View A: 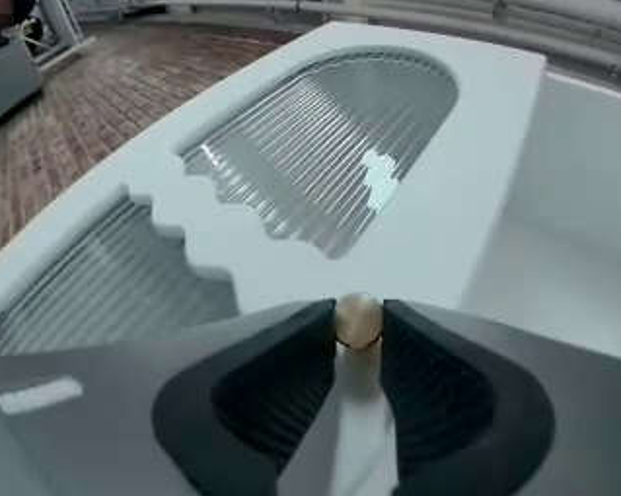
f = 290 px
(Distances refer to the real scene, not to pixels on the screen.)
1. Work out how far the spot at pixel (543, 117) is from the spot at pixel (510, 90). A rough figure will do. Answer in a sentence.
The spot at pixel (543, 117) and the spot at pixel (510, 90) sit about 10 centimetres from each other.
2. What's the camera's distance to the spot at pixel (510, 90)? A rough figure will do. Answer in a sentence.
The camera's distance to the spot at pixel (510, 90) comes out to 19 centimetres.
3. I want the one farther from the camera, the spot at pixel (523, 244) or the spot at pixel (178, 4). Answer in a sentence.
For the spot at pixel (523, 244) versus the spot at pixel (178, 4), the deeper object is the spot at pixel (178, 4).
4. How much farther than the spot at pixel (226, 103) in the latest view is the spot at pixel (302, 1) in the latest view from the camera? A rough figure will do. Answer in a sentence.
Seen from the camera, the spot at pixel (302, 1) in the latest view lies further off than the spot at pixel (226, 103) in the latest view by about 67 centimetres.
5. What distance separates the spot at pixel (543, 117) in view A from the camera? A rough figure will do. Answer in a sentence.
The depth of the spot at pixel (543, 117) in view A is 24 centimetres.
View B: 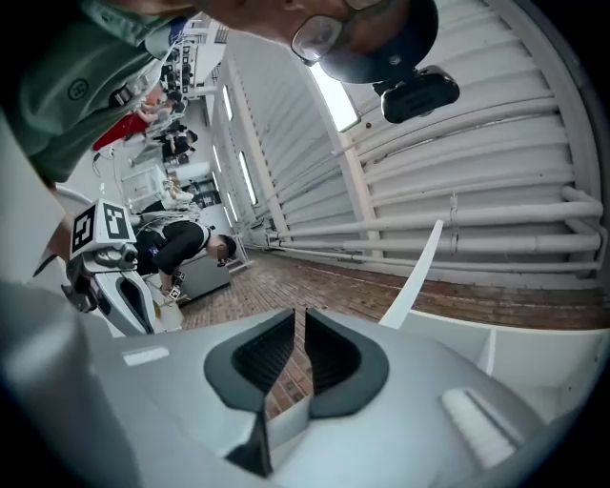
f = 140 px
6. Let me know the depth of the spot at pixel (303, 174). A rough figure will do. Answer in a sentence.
The spot at pixel (303, 174) lies at roughly 190 centimetres from the camera.
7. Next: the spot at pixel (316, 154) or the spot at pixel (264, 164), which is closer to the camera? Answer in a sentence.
Of the spot at pixel (316, 154) and the spot at pixel (264, 164), the shallower in depth is the spot at pixel (316, 154).
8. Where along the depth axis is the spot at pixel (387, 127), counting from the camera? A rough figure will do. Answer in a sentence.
The spot at pixel (387, 127) has a depth from the camera of 89 centimetres.
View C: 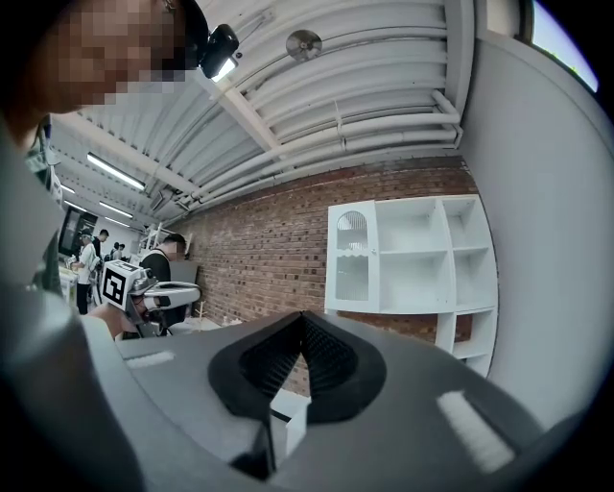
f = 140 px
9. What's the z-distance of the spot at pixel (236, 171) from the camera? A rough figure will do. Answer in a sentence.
The picture puts the spot at pixel (236, 171) at a depth of 142 centimetres.
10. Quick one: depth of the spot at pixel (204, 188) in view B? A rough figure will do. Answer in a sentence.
The camera is separated from the spot at pixel (204, 188) in view B by 483 centimetres.
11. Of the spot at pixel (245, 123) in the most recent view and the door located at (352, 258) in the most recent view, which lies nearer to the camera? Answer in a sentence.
Of the door located at (352, 258) in the most recent view and the spot at pixel (245, 123) in the most recent view, the one nearer the lens is the door located at (352, 258) in the most recent view.
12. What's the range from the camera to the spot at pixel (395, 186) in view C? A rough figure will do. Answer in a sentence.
The camera is separated from the spot at pixel (395, 186) in view C by 107 centimetres.
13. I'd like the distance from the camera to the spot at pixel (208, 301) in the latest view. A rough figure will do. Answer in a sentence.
The estimated depth of the spot at pixel (208, 301) in the latest view from the camera is 171 centimetres.
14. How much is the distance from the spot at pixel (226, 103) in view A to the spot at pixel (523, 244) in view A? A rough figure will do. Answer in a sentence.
Measured point to point, the spot at pixel (226, 103) in view A and the spot at pixel (523, 244) in view A are 42 centimetres apart.
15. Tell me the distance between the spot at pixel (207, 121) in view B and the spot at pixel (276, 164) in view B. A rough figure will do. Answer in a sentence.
A string stretched from the spot at pixel (207, 121) in view B to the spot at pixel (276, 164) in view B would measure 539 centimetres.
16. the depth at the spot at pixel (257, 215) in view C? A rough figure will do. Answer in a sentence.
Seen from the camera, the spot at pixel (257, 215) in view C lies at a depth of 168 centimetres.
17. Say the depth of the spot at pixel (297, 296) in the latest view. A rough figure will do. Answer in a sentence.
The range from the camera to the spot at pixel (297, 296) in the latest view is 120 centimetres.
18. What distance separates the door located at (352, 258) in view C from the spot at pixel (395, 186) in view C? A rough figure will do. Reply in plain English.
Straight-line distance, the door located at (352, 258) in view C to the spot at pixel (395, 186) in view C: 79 centimetres.
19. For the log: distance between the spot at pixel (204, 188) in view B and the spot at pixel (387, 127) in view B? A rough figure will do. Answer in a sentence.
Taking depth into account, the spot at pixel (204, 188) in view B and the spot at pixel (387, 127) in view B are 613 centimetres apart.
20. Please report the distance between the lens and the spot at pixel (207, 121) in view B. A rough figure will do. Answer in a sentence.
Seen from the camera, the spot at pixel (207, 121) in view B lies at a depth of 429 centimetres.
